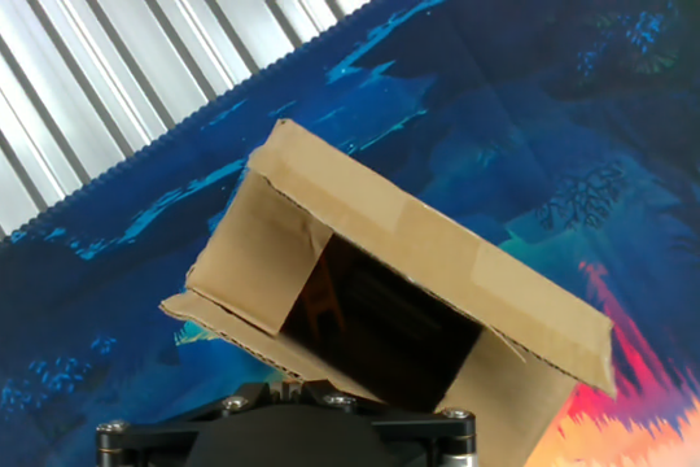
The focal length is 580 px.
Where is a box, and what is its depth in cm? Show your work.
Position in the image: (482, 343)
Edge pixels: (225, 214), (555, 414)
Span in the image = sqrt((555 - 225)**2 + (414 - 214)**2) = 386 px
Actual span ~ 20.7 cm
Distance = focal length * actual span / span in the image = 580 * 20.7 / 386 = 31.1 cm
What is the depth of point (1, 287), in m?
0.458
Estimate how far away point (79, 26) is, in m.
0.464
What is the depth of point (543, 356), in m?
0.278
